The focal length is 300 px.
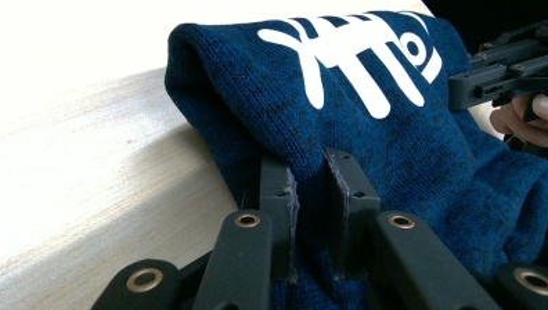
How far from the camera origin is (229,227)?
0.224 ft

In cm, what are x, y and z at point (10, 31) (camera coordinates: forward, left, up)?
(11.6, 10.0, 4.7)

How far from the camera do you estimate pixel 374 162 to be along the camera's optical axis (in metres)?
0.12

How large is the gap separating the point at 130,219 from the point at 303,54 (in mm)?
84

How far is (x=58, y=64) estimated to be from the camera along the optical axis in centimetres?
12.0

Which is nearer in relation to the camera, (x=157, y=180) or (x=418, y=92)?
(x=157, y=180)

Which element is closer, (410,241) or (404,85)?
(410,241)

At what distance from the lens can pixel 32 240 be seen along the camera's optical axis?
93 mm

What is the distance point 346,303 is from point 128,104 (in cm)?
11.3

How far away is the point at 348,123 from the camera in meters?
0.11

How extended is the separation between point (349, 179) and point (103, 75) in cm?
11.1

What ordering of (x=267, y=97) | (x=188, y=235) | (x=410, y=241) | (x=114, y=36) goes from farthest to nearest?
(x=114, y=36) → (x=188, y=235) → (x=267, y=97) → (x=410, y=241)

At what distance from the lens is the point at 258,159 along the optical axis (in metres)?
0.10

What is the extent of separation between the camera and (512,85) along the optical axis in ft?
0.65

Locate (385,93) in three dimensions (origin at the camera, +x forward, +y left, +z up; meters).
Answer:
(0.138, -0.052, 0.029)

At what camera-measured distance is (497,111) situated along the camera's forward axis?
0.28 metres

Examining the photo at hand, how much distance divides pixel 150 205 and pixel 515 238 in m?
0.18

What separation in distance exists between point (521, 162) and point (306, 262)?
0.16 m

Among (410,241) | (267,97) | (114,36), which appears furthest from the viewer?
(114,36)

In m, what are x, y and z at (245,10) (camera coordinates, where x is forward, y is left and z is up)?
(0.195, 0.018, 0.094)

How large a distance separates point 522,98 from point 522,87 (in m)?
0.05

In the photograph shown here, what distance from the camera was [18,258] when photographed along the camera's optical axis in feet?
0.29

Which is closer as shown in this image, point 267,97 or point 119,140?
point 267,97
